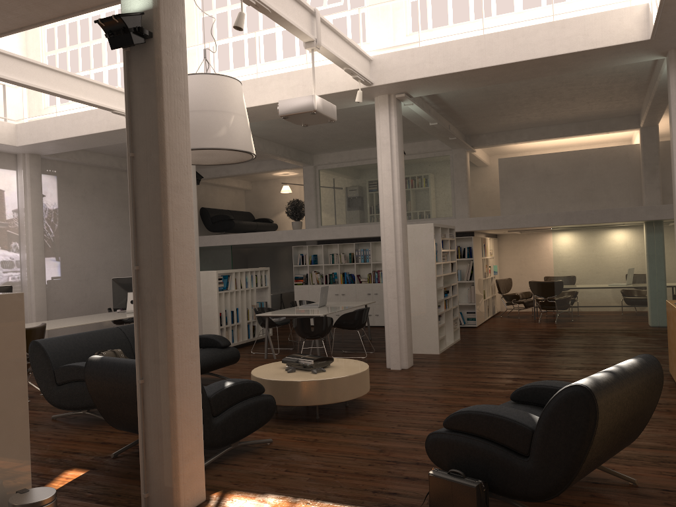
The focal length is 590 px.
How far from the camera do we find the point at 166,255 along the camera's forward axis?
4816 millimetres

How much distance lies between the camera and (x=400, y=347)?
10624 mm

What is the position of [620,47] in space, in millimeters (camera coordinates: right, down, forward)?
(4193, -3048, 8678)

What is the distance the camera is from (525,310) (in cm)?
1965

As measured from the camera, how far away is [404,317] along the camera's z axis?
34.9ft

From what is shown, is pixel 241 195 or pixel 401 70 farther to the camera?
pixel 241 195

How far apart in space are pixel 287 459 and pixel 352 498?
1.23 metres

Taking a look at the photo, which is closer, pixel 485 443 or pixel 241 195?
pixel 485 443

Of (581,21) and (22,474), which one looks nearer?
(22,474)

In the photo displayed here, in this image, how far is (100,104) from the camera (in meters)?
10.6

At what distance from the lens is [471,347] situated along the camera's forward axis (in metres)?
12.7

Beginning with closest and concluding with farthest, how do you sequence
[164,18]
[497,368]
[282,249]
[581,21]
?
[164,18]
[581,21]
[497,368]
[282,249]

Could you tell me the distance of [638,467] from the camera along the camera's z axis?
5.46 meters

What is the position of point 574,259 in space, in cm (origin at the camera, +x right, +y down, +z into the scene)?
(601, 14, 1488)

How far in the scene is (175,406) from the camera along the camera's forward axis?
482cm

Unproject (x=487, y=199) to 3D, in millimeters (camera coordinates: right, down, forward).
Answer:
(5134, -1847, 20101)

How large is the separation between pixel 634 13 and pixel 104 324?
15.0m

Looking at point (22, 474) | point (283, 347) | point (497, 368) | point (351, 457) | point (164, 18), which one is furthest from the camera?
point (283, 347)

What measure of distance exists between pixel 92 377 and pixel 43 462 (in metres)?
1.13

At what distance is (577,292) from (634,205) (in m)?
2.82

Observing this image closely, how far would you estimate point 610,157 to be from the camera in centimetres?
1548

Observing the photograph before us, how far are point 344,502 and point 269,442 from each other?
6.09 feet

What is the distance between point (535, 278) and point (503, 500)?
15.9 m
